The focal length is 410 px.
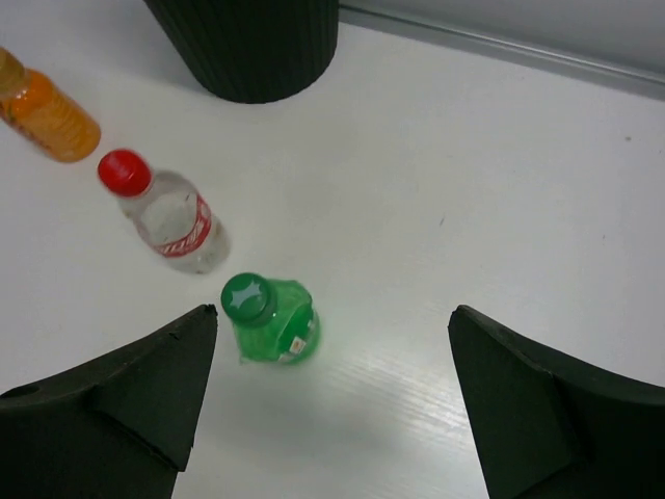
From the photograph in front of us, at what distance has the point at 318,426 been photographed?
1.149 feet

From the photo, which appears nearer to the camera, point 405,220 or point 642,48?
point 405,220

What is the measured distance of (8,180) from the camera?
1.475ft

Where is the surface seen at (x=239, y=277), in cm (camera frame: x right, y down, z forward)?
(-5.7, 1.3, 23.3)

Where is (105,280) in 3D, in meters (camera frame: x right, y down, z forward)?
(-0.234, 0.025, 0.405)

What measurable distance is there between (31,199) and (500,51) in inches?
21.69

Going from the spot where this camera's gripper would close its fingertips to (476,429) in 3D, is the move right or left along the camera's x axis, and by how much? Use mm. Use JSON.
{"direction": "right", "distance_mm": 44}

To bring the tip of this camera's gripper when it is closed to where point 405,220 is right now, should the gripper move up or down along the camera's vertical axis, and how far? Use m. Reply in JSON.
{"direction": "up", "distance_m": 0.055}

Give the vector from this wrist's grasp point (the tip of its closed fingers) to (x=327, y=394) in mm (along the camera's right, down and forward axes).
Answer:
(-8, 101, 209)

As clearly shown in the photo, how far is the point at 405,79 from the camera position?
46.3 centimetres

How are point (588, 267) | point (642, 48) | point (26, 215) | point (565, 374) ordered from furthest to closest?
point (642, 48) > point (26, 215) > point (588, 267) > point (565, 374)

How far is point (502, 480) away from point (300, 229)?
1.076 ft

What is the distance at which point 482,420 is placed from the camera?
0.12 m

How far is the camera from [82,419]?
7.0 cm

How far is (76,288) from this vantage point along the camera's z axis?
404 mm

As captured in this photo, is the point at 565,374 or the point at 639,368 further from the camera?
the point at 639,368

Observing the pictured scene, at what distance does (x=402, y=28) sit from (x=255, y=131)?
22.4cm

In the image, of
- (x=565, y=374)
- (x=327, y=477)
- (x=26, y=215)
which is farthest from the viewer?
(x=26, y=215)

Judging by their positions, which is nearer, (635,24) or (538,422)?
(538,422)

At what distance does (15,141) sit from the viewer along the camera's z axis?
466 millimetres

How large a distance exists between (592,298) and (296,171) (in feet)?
1.02

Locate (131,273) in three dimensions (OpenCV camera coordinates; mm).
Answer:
(-208, 19, 405)

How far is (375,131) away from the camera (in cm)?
44.3

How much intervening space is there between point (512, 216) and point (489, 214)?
2.2 cm

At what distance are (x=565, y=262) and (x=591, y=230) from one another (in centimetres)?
4.5

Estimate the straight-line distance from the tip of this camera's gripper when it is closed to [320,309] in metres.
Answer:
0.24

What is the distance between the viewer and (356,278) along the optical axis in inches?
15.41
